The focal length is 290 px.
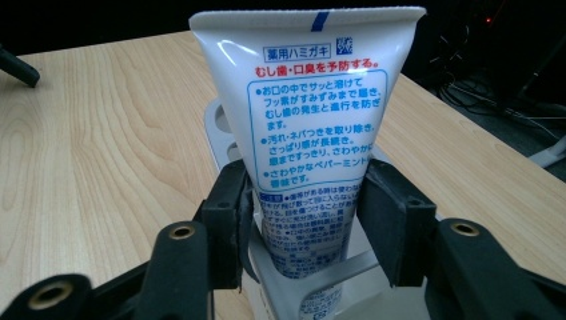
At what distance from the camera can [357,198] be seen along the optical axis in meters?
0.090

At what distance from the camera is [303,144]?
79 mm

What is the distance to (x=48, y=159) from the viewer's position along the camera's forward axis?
27.0 cm

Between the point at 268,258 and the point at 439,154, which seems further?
the point at 439,154

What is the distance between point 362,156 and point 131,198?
8.93 inches

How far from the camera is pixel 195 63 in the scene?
404mm

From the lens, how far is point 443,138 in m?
0.334

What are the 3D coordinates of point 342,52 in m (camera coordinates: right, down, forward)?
(0.015, -0.027, 0.073)

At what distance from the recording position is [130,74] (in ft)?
1.228

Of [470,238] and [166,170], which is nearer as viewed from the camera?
[470,238]

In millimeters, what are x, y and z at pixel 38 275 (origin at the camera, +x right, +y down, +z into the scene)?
(-170, 80, 200)

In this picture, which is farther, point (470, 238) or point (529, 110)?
point (529, 110)

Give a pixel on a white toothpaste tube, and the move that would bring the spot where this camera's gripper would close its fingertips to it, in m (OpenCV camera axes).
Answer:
(314, 126), offset (0.000, -0.016, -0.035)

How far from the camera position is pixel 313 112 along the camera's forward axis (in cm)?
7.7

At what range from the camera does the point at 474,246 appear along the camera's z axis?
0.202 ft

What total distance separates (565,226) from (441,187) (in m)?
0.109

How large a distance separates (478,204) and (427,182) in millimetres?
48

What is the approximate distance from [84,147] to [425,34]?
4.933ft
